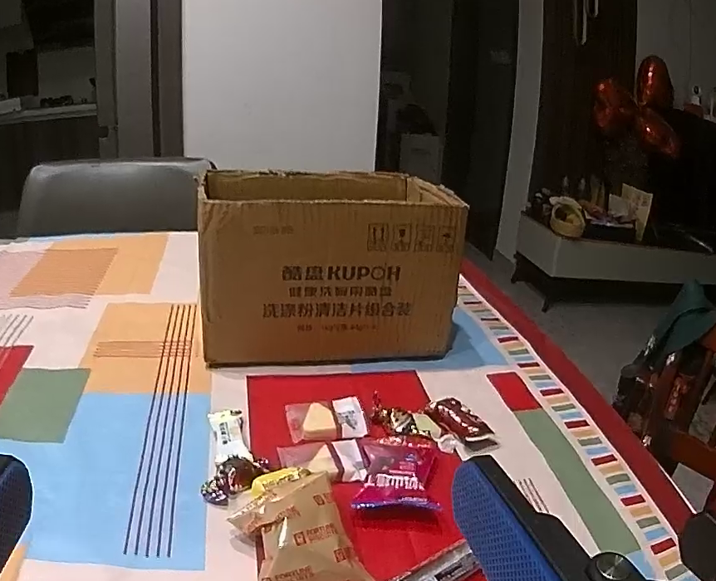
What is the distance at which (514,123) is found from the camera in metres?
2.759

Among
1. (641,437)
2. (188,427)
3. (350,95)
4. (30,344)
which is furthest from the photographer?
(350,95)

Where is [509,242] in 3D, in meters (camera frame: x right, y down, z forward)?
(0.889, -0.276, 2.878)

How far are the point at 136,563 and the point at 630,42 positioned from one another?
317.1 cm

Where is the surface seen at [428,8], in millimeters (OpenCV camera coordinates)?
(647, -2159, 3524)

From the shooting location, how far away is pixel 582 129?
8.267 ft

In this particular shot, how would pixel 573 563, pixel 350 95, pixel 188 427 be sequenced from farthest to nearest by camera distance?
1. pixel 350 95
2. pixel 188 427
3. pixel 573 563

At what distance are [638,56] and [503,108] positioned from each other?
3.077ft

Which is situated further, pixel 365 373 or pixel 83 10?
pixel 83 10

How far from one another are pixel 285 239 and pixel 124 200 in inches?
21.22

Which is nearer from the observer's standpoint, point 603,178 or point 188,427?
point 188,427

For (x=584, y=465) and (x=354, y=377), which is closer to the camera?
(x=584, y=465)

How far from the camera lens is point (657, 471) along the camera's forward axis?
37.0 centimetres

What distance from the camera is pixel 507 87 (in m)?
2.809

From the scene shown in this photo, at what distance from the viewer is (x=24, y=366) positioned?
0.404 metres

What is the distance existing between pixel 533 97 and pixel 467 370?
8.060 ft

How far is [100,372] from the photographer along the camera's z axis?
1.366 feet

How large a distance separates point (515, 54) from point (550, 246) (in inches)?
45.65

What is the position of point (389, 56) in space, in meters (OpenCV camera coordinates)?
(0.322, -1.857, 3.790)

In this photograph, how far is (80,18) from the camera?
2.908m

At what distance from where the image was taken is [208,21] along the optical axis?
51.42 inches

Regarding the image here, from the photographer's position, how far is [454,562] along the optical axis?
0.864 feet

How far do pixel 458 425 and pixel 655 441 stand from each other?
0.271m
